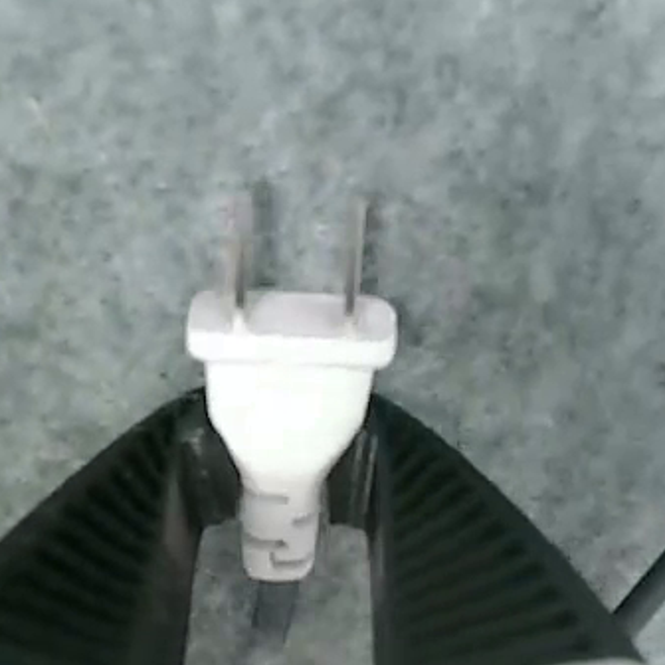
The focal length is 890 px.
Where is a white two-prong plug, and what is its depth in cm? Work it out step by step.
Position in the image: (289, 359)
Edge pixels: (208, 411), (384, 365)
Size in pixels = √((384 - 208)² + (411 - 365)²) = 182 px
True size ≈ 2.2 cm
Depth = focal length × true size / size in pixels = 890 × 2.2 / 182 = 10.8 cm
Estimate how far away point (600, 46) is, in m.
0.106
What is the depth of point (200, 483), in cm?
11.4
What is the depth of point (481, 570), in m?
0.094
